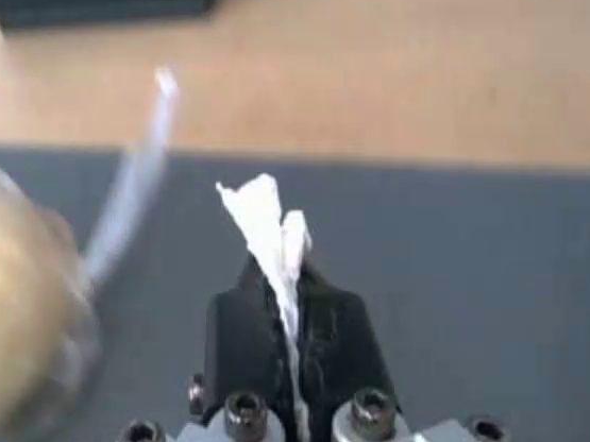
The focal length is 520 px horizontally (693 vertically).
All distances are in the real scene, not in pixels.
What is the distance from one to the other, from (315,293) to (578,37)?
0.993 ft

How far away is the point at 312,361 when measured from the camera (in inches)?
4.22

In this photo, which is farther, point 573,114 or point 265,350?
point 573,114

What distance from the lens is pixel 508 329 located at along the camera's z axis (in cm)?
19.9

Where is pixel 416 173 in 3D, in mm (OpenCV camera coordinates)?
(58, -17, 263)

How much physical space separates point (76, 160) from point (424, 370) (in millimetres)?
209

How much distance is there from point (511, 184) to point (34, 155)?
0.257 m

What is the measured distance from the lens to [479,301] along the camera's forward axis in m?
0.208

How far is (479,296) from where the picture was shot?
209 millimetres

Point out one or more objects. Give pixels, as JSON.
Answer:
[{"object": "tissue", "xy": [271, 218]}]

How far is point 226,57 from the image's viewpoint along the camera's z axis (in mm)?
366

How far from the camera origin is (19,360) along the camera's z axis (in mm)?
154

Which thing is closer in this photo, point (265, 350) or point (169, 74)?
point (265, 350)

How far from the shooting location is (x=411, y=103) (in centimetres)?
31.2

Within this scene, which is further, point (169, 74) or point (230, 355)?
point (169, 74)

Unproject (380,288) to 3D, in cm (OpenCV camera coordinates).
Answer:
(3.4, 2.1, 21.4)

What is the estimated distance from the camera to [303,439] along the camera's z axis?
10.4 cm

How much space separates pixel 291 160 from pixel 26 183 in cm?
14.8
